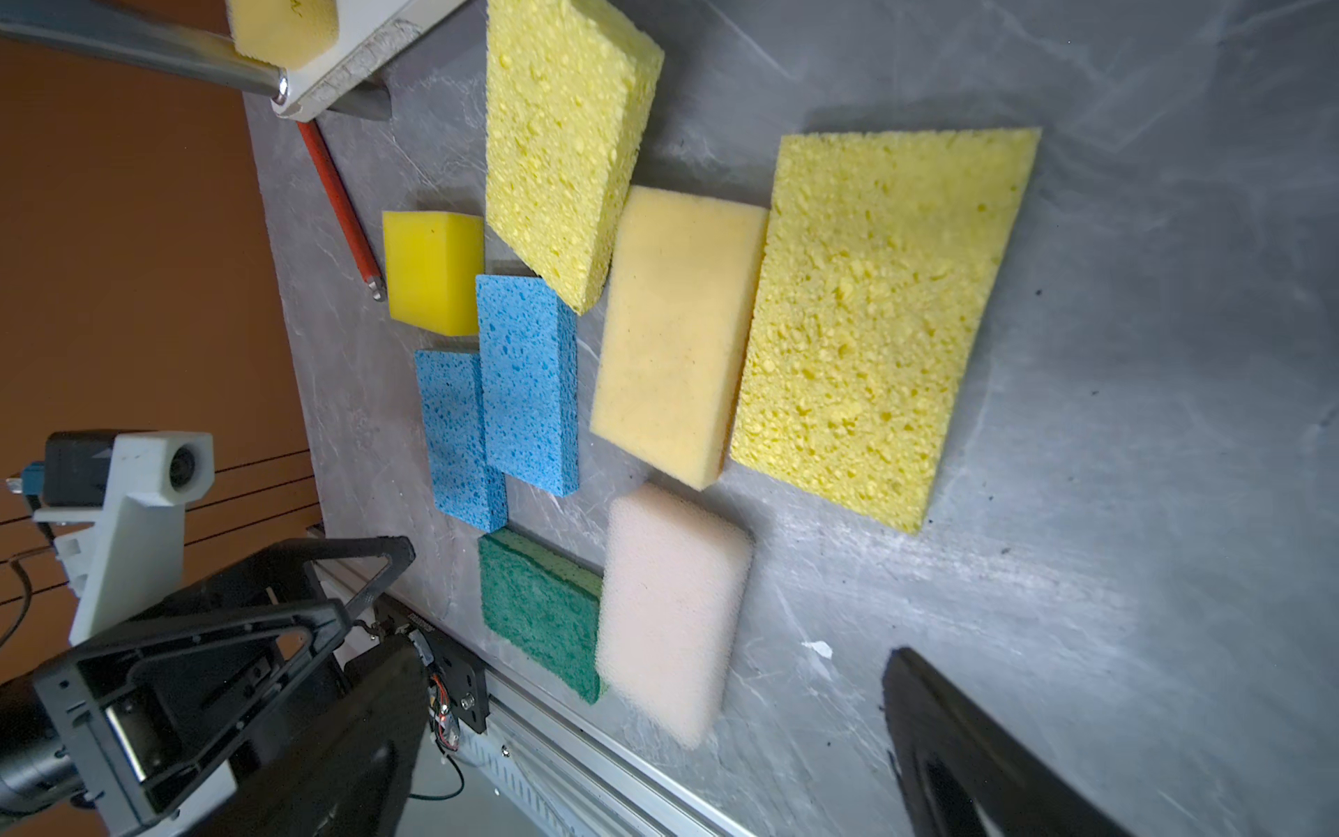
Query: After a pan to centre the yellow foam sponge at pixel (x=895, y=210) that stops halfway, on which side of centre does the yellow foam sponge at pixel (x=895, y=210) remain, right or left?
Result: right
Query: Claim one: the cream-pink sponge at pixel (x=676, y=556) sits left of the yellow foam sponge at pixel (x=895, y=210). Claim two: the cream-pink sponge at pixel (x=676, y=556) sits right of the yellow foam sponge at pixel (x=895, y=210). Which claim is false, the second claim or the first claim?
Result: the second claim
